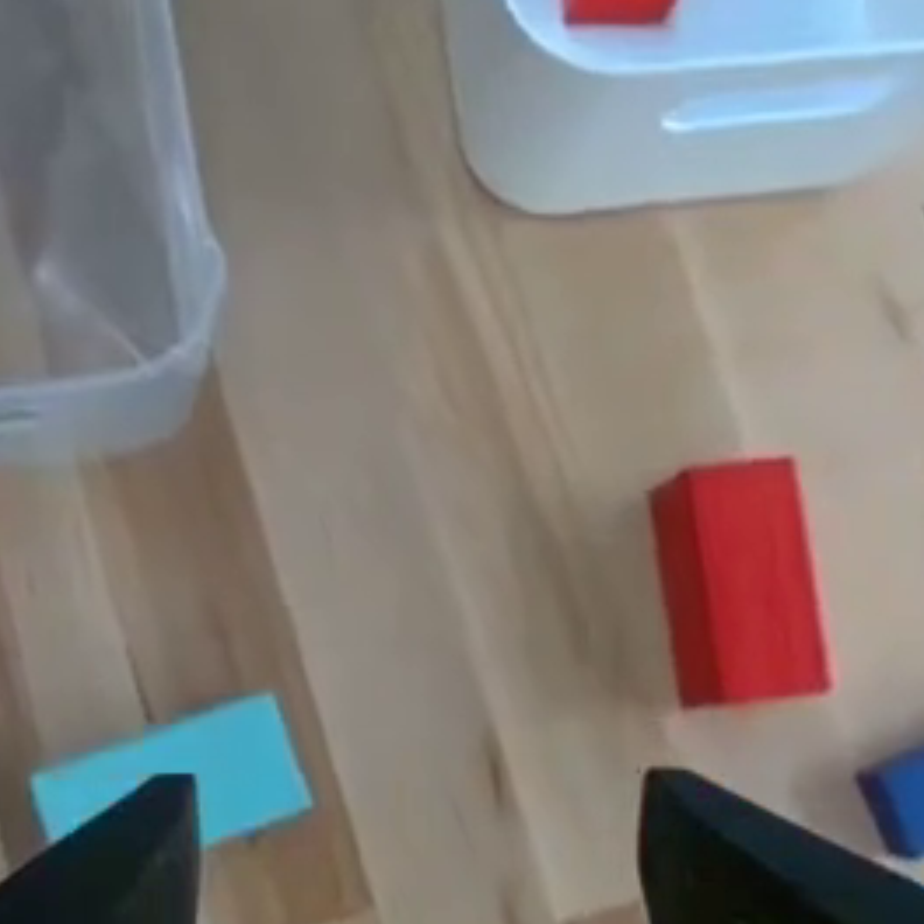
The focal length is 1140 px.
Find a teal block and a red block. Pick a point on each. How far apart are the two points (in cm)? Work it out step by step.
Teal block: at (222, 743), depth: about 27.0 cm
Red block: at (729, 509), depth: about 28.3 cm
Gap across the image: about 13.8 cm
Depth gap = 28.3 - 27.0 = 1.3 cm
Total distance = sqrt(gap across the image^2 + depth gap^2) = sqrt(13.8^2 + 1.3^2) = 13.9 cm
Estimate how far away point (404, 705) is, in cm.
30.2
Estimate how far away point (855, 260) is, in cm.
32.3
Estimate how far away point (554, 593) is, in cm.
30.8
